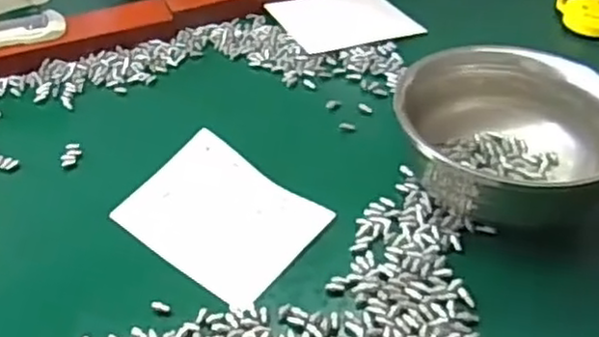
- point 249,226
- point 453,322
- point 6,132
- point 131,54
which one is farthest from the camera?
point 131,54

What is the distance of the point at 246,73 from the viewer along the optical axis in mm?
563

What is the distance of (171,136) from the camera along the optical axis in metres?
0.51

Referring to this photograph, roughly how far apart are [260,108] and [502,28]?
23.1 centimetres

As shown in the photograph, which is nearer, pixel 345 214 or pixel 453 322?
pixel 453 322

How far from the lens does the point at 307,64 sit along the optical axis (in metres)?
0.57

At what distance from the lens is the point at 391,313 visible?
0.40m

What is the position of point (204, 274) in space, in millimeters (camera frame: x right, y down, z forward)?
(-56, 60, 411)

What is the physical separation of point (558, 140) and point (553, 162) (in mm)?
17

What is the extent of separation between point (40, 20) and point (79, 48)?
40 mm

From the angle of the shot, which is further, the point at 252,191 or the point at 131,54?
the point at 131,54

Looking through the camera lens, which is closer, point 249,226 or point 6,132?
point 249,226

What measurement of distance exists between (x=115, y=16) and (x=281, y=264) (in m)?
0.29

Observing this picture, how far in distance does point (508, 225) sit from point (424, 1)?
287 mm

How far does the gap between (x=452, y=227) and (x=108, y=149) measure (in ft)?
0.77

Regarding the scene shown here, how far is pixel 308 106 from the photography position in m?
0.53

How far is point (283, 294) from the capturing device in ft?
1.32

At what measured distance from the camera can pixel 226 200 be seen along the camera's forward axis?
0.45m

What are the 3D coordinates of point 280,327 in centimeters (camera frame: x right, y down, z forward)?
(-1.2, 8.2, 38.7)

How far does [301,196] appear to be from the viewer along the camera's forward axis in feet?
1.50

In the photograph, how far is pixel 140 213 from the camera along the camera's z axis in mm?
441

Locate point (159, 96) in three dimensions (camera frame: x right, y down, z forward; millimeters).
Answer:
(-111, -57, 543)

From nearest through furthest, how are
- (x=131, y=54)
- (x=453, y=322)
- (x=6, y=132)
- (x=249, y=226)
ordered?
(x=453, y=322) → (x=249, y=226) → (x=6, y=132) → (x=131, y=54)
